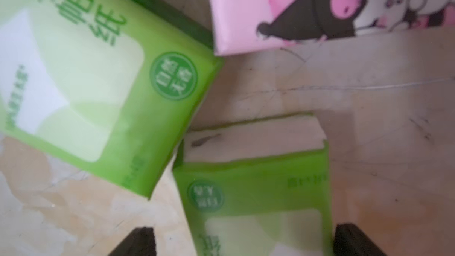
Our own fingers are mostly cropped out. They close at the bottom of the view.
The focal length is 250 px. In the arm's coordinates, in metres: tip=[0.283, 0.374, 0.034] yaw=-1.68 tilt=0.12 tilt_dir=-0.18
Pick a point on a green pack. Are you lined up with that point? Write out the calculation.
Green pack: at (257, 232)
Going straight down, the gripper lands at: (241, 247)
Error right in the picture ≈ 0.005 m
Error up in the picture ≈ 0.013 m
Picture right, in the arm's axes = (cos(yaw), sin(yaw)) = (cos(-1.68), sin(-1.68)) = (-0.109, -0.994)
Picture up, in the arm's axes = (-sin(yaw), cos(yaw)) = (0.994, -0.109)
Move = error right × picture right + error up × picture up = 0.005 × (-0.109, -0.994) + 0.013 × (0.994, -0.109) = (0.012, -0.006) m
Goal = tip + move = (0.283, 0.374) + (0.012, -0.006) = (0.295, 0.368) m
Distance to move = √(0.012² + (-0.006)²) = 0.013 m
Lined up (within 0.02 m)? 0.013 < 0.02, so yes
